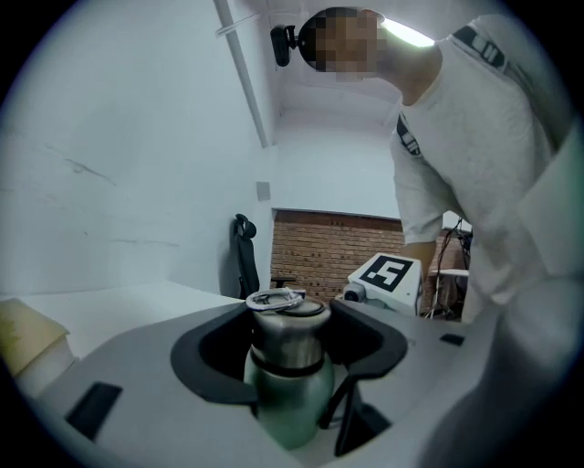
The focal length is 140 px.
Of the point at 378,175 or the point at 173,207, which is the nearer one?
the point at 173,207

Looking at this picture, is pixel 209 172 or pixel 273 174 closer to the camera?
pixel 209 172

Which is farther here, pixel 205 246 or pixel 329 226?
pixel 329 226

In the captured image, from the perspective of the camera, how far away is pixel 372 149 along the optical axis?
5.764 ft

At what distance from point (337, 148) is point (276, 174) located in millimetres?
976

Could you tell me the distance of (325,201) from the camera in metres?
1.652

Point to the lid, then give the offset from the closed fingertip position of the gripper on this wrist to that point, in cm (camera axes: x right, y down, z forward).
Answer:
[285, 334], offset (-1.2, 1.3, -3.1)

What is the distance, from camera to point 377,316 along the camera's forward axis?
0.069 metres

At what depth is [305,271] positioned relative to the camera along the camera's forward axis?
1.683 metres

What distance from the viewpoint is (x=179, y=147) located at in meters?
0.413

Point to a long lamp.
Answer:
[405,34]

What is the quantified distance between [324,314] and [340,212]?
1.695 meters

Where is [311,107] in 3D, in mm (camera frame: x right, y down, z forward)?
(328, -2097, 1801)

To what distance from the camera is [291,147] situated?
68.90 inches

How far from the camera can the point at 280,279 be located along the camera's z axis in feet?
4.299

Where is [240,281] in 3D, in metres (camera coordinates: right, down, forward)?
(-0.373, 0.352, 0.936)

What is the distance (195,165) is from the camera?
0.535 metres

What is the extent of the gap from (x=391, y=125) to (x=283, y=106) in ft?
6.324

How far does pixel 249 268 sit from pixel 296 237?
0.898 meters
